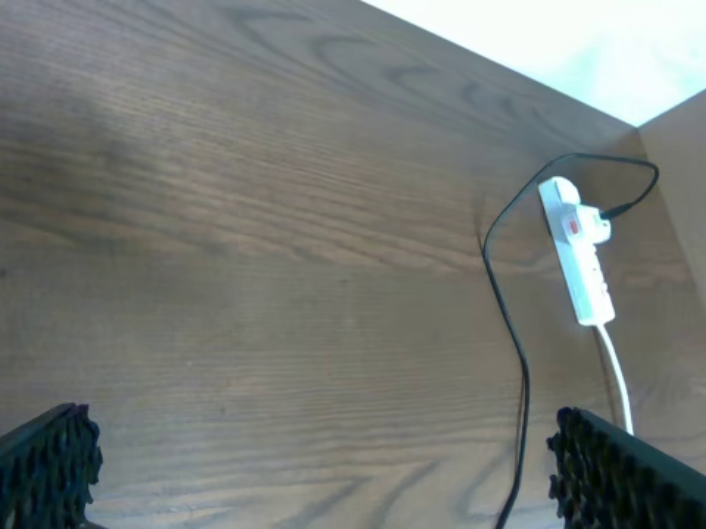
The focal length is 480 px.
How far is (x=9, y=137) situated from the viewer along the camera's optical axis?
306 mm

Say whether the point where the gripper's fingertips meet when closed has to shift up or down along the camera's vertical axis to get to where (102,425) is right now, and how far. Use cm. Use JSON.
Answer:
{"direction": "down", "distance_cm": 6.5}

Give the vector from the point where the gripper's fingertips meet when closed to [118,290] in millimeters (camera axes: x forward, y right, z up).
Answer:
(221, -154, 16)

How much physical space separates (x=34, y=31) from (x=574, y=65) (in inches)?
29.93

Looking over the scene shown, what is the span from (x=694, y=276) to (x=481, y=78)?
0.573 metres

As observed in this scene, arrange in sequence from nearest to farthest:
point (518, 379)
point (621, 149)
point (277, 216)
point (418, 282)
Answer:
point (277, 216), point (418, 282), point (518, 379), point (621, 149)

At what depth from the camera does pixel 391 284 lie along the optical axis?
1.528 feet

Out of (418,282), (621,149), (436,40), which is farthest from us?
(621,149)

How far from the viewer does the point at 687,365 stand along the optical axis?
78.3 centimetres

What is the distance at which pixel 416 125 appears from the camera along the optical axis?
57.0 centimetres

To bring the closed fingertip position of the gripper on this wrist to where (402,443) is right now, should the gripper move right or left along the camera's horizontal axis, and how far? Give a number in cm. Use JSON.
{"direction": "right", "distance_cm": 4.6}

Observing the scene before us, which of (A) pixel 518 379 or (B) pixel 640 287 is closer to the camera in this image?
(A) pixel 518 379

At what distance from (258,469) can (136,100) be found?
29.4cm

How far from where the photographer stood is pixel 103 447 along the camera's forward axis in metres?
0.283

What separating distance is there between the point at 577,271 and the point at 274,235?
43.6 centimetres

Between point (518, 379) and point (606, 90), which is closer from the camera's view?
point (518, 379)

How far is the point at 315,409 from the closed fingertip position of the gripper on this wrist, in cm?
29.2

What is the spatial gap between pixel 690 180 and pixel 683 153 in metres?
0.054

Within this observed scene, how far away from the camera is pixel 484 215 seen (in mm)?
593

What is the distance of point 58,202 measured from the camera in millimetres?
311

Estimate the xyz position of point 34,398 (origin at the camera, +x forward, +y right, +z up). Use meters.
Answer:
(0.270, -0.186, -0.079)

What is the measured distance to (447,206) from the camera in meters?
0.555

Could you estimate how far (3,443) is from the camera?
0.239 feet

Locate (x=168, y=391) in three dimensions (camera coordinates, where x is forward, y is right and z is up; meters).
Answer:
(0.314, -0.124, -0.085)

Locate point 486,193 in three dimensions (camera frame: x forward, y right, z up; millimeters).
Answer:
(611, 168, 90)

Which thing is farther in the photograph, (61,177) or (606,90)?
(606,90)

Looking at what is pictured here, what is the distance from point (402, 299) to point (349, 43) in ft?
0.995
